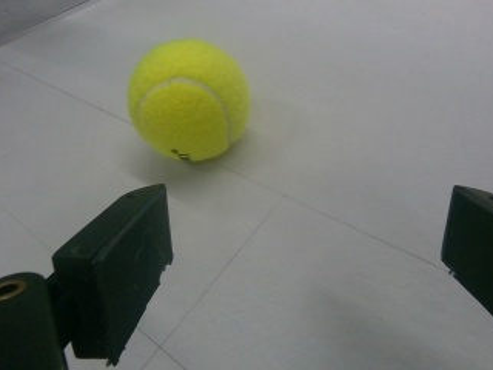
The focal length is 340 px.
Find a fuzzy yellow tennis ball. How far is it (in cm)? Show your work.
Location: (188, 88)
Opposite edges: (128, 100), (248, 100)
Span in the image = 248 - 128 = 120 px
True span ≈ 6.2 cm
Distance from the camera = focal length · true span / span in the image = 340 · 6.2 / 120 = 17.6 cm
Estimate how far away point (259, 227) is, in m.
0.171
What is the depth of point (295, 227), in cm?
16.9
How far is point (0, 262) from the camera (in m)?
0.172
